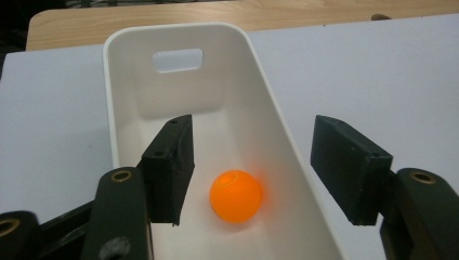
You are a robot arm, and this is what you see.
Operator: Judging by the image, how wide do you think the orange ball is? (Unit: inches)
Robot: 1.7 inches
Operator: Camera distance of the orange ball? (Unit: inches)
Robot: 7.4 inches
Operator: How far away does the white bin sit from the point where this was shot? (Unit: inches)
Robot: 7.3 inches
